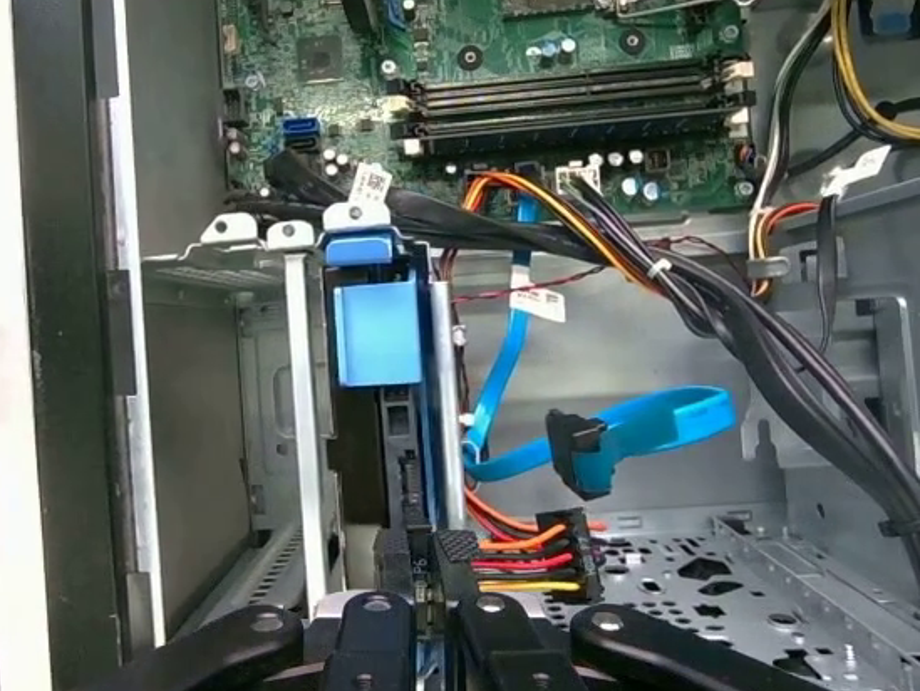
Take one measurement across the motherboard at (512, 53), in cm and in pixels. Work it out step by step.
Actual span ≈ 24.3 cm
Edge pixels: (222, 53), (743, 53)
Apparent span = 743 − 222 = 521 px
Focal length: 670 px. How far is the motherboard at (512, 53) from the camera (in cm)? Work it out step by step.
Depth = focal length × actual span / apparent span = 670 × 24.3 / 521 = 31.2 cm
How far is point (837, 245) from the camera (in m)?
0.244
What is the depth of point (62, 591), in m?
0.161
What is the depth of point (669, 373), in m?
0.320
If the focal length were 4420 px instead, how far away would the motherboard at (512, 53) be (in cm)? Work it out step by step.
Depth = focal length × actual span / apparent span = 4420 × 24.3 / 521 = 206.2 cm
